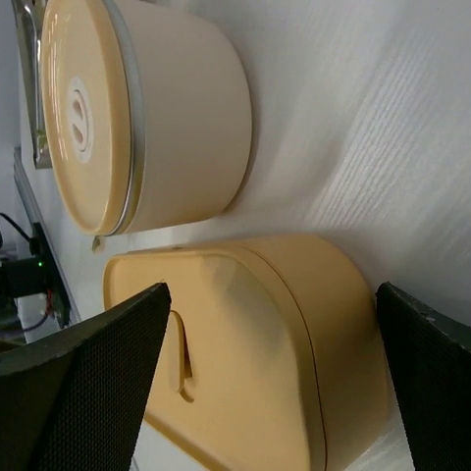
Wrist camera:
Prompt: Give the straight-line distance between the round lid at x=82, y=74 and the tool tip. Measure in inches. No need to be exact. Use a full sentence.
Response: Measured at the fingertips, my distance to the round lid at x=82, y=74 is 5 inches.

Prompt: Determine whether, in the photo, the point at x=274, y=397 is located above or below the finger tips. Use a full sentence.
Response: The point at x=274, y=397 appears below the finger tips in the photo.

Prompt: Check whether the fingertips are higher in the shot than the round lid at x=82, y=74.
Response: No.

